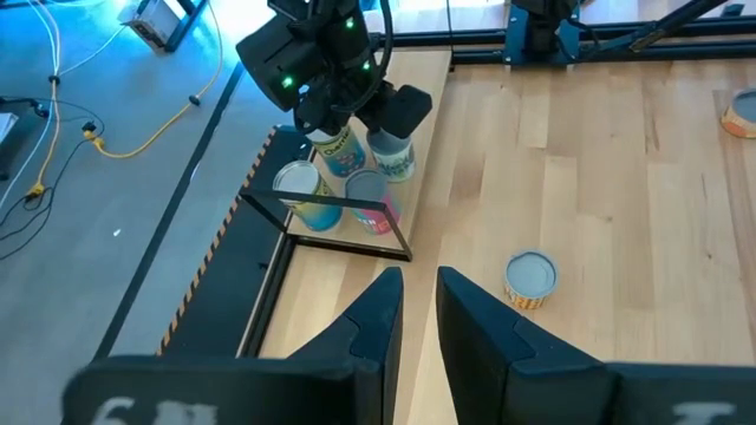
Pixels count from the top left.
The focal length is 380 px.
I need to know whether the smaller can at (532, 269) is less than 100 cm from the hand's fingertips. Yes or no?
yes
